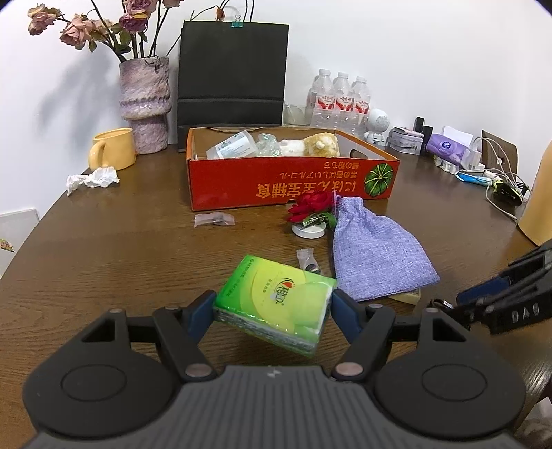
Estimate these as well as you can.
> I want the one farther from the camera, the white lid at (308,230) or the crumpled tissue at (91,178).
the crumpled tissue
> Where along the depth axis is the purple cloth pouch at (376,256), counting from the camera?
0.23 m
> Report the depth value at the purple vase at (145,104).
0.48 m
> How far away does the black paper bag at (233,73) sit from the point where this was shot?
0.51 m
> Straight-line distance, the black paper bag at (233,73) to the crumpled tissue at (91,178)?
0.38 m
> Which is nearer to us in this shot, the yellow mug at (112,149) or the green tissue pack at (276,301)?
the green tissue pack
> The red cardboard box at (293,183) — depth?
0.35 m
